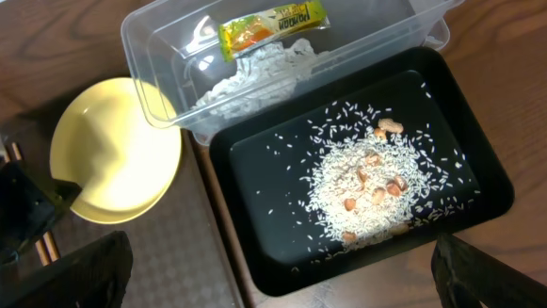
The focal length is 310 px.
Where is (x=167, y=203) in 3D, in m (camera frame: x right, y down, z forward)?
(-0.134, 0.063, 0.387)

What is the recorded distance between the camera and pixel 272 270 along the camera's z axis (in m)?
0.35

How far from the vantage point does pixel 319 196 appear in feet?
1.16

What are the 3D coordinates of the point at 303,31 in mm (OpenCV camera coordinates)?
(37, -150, 369)

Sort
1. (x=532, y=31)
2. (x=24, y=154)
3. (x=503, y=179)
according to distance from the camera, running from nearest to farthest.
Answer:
(x=503, y=179) < (x=532, y=31) < (x=24, y=154)

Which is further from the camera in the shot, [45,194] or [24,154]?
[24,154]

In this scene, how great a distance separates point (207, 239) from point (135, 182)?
0.12 m

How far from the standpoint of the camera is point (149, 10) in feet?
1.01

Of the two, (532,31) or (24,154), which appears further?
(24,154)

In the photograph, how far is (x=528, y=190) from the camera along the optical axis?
12.51 inches

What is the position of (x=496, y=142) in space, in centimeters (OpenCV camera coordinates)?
(24.6, -1.2, 33.0)

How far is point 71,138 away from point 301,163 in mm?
322

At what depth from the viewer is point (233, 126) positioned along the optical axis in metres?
0.36

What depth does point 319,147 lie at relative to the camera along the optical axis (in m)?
0.36

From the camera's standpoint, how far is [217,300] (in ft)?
1.18

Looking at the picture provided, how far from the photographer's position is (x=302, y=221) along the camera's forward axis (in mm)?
353

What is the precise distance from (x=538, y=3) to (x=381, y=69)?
19.7 cm

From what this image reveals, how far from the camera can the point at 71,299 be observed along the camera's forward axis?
7.6cm

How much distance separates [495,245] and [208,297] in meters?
0.32

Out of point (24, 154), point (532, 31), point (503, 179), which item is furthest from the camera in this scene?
point (24, 154)

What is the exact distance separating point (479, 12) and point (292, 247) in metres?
0.35

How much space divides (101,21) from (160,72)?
19.3 cm

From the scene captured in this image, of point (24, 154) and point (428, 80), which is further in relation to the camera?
point (24, 154)
